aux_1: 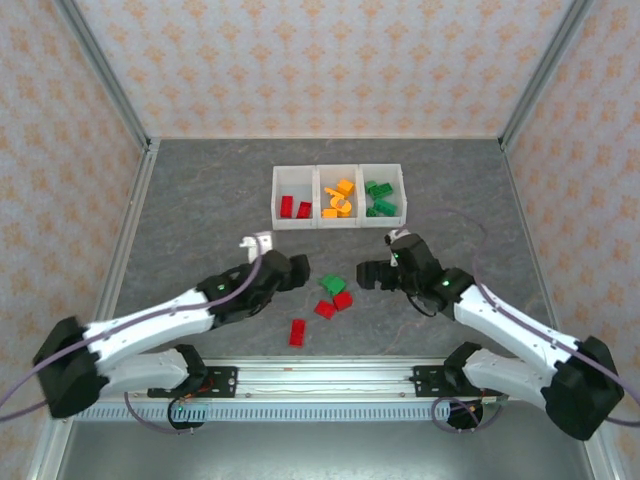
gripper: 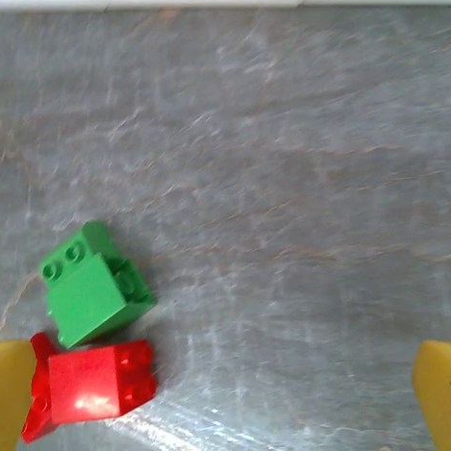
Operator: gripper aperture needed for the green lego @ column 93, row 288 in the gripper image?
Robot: 4.9 centimeters or so.
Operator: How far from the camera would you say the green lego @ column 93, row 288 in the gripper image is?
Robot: Looks like 18.5 centimeters.
